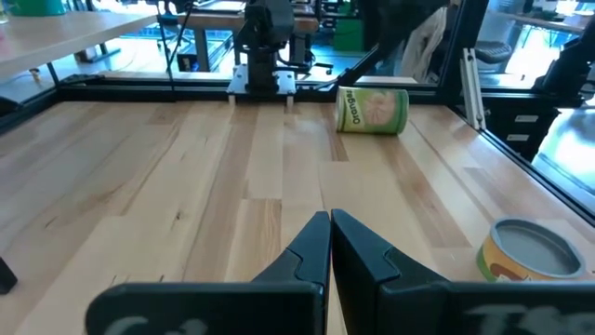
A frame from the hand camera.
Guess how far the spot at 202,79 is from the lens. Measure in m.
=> Somewhere near 0.607 m.
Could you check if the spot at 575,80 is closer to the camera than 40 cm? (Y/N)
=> N
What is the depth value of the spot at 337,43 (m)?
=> That's 3.451 m.
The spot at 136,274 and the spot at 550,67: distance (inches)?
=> My estimate is 30.2 in.
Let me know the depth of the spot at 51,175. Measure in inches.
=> 13.6 in, roughly.
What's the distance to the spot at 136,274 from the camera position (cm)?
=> Maybe 23.8 cm.
